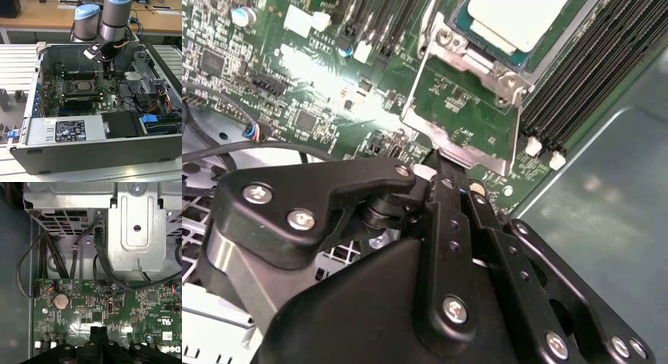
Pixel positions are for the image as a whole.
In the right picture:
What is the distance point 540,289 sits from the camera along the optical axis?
8.1cm

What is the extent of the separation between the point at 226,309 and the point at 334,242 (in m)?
0.122

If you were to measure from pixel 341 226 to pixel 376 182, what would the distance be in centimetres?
1.8

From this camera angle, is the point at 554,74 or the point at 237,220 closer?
the point at 237,220

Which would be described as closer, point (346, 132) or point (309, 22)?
point (309, 22)

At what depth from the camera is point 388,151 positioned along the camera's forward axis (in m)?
0.202

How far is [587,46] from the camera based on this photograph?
168 mm

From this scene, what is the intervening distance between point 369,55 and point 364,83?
2.6cm

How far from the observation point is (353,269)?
69mm

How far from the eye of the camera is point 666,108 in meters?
0.158

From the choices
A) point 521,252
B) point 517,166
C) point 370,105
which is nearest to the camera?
point 521,252

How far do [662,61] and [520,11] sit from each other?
0.092 meters

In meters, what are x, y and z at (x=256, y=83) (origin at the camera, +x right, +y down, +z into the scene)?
(-0.095, -0.055, 0.169)

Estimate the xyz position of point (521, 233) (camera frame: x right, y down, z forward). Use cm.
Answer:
(3.7, 2.0, 11.4)

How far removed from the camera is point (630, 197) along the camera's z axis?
6.11 inches

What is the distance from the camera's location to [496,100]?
0.185 meters

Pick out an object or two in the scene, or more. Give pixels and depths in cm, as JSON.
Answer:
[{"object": "cpu", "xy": [516, 18], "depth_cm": 15.4}]

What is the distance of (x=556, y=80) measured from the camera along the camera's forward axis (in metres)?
0.177
